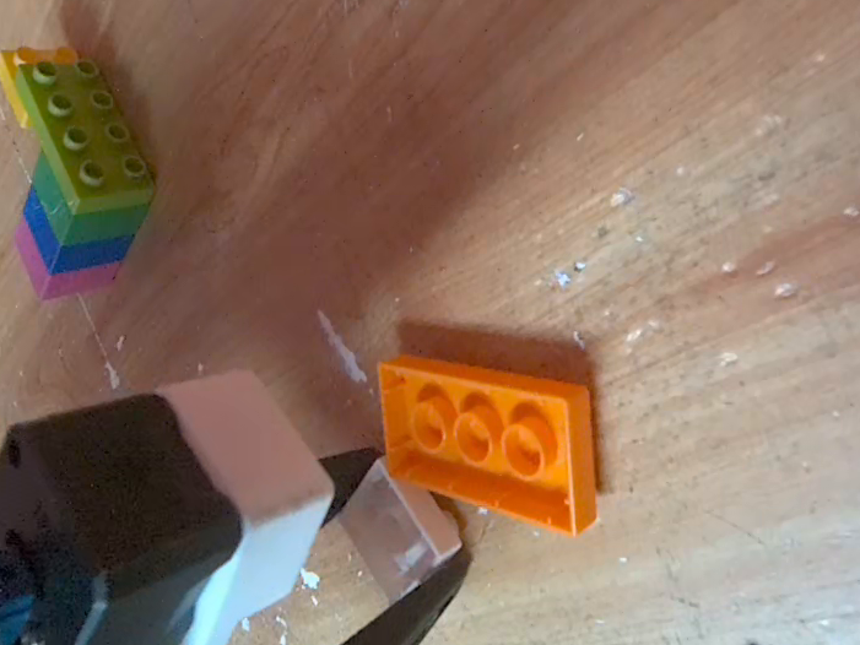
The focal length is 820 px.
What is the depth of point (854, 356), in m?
0.155
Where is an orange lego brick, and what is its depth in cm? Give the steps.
Location: (487, 434)
Edge pixels: (477, 502), (500, 372)
Span in the image = sqrt((500 - 477)^2 + (502 - 372)^2) = 132 px
Real span: about 3.5 cm
Distance from the camera = focal length * real span / span in the image = 820 * 3.5 / 132 = 21.7 cm
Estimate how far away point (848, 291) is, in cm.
15.4
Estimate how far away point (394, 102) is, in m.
0.229
